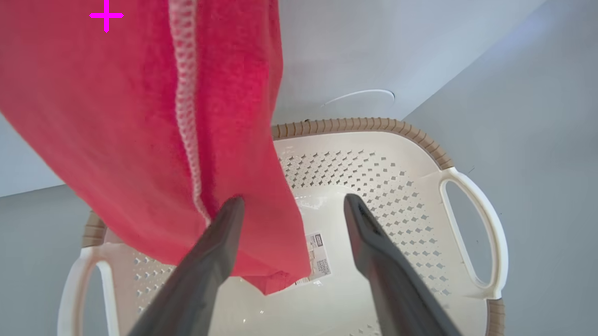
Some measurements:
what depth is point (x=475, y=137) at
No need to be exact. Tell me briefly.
0.39m, roughly.
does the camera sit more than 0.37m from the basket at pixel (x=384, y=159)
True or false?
False
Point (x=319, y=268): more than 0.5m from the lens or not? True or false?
False
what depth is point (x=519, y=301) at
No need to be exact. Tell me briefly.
Depth: 0.34m.
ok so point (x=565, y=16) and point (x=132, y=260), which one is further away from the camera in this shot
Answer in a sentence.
The farther one is point (x=565, y=16).
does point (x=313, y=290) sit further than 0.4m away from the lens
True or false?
False
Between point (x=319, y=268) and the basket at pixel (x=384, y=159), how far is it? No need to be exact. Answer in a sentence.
I'd say 0.15m.
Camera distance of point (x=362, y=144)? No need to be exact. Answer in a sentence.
It's roughly 0.23m from the lens.
